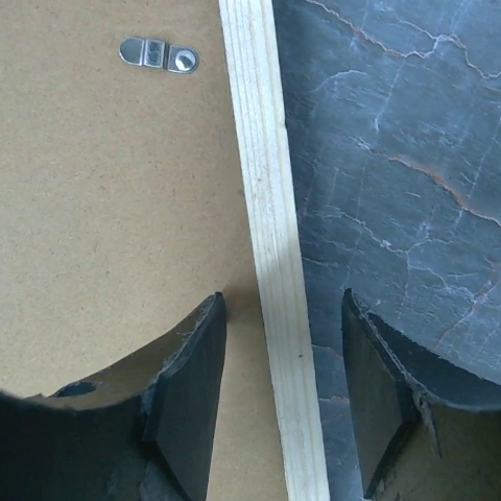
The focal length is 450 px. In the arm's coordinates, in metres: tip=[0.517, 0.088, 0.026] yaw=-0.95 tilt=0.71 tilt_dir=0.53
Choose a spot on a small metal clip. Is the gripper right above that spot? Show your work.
Small metal clip: at (148, 52)
Where the gripper would land: (284, 302)
Offset right in the picture ≈ -0.040 m
Offset up in the picture ≈ 0.079 m
Picture right, in the arm's axes = (cos(yaw), sin(yaw)) = (cos(-0.95), sin(-0.95)) = (0.582, -0.813)
Picture up, in the arm's axes = (-sin(yaw), cos(yaw)) = (0.813, 0.582)
Move = offset right × picture right + offset up × picture up = -0.040 × (0.582, -0.813) + 0.079 × (0.813, 0.582) = (0.041, 0.078) m
New position = tip + move = (0.517, 0.088) + (0.041, 0.078) = (0.558, 0.166) m
Distance to move = √(0.041² + 0.078²) = 0.088 m
Lined up (within 0.02 m)? 0.088 ≥ 0.02, so no
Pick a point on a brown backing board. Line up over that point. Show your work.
Brown backing board: at (49, 221)
Where the gripper would land: (284, 302)
Offset right in the picture ≈ -0.076 m
Offset up in the picture ≈ 0.027 m
Picture right, in the arm's axes = (cos(yaw), sin(yaw)) = (cos(-0.95), sin(-0.95)) = (0.582, -0.813)
Picture up, in the arm's axes = (-sin(yaw), cos(yaw)) = (0.813, 0.582)
Move = offset right × picture right + offset up × picture up = -0.076 × (0.582, -0.813) + 0.027 × (0.813, 0.582) = (-0.022, 0.078) m
New position = tip + move = (0.517, 0.088) + (-0.022, 0.078) = (0.495, 0.166) m
Distance to move = √((-0.022)² + 0.078²) = 0.081 m
Lined up before moving (within 0.02 m)? 0.081 ≥ 0.02, so no
